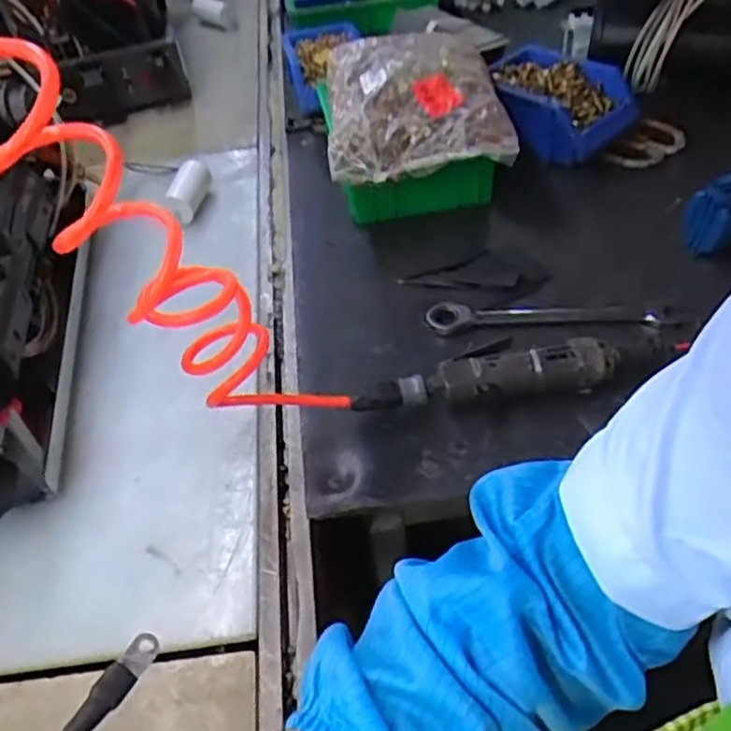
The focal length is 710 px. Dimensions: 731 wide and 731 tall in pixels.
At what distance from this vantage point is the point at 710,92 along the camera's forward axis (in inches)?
32.80

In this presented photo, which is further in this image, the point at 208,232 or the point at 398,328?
the point at 208,232

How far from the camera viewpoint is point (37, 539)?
556 millimetres

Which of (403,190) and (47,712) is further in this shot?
(403,190)

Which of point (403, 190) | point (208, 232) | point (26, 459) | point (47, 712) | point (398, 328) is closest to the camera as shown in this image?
point (47, 712)

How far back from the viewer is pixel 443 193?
75.8cm

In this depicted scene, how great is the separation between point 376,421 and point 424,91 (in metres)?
0.36

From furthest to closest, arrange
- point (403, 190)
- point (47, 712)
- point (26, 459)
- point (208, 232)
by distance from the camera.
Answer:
point (208, 232) > point (403, 190) > point (26, 459) > point (47, 712)

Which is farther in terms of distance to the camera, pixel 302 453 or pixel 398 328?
pixel 398 328

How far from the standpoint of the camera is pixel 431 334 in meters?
0.68

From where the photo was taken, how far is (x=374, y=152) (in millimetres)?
736

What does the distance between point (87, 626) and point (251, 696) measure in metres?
0.14

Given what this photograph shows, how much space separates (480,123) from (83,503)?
1.742ft

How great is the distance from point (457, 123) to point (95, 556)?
52.7 centimetres

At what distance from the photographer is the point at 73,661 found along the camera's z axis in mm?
500

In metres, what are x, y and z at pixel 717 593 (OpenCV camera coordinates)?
(0.143, 0.092, 0.289)

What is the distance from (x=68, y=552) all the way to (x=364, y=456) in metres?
0.24

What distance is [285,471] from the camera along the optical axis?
0.60m

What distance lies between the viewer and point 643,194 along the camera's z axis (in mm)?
801

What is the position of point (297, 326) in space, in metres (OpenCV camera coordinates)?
(-0.066, -0.038, 0.694)

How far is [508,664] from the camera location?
29.6 centimetres

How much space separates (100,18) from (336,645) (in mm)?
1008

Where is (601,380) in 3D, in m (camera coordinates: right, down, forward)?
(0.192, 0.013, 0.581)
